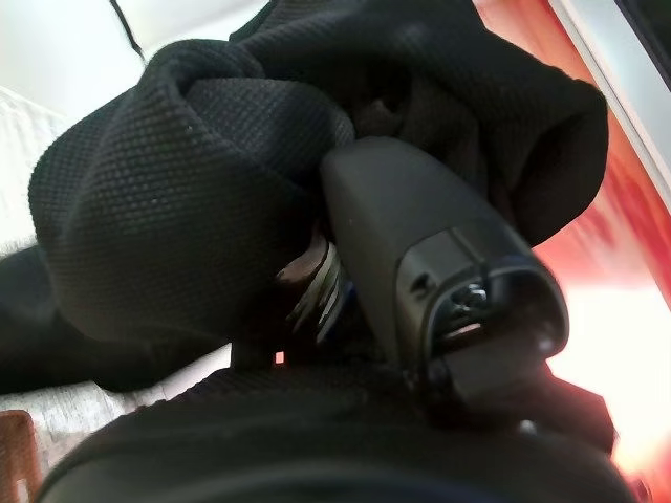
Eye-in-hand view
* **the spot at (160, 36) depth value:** 2.88 m
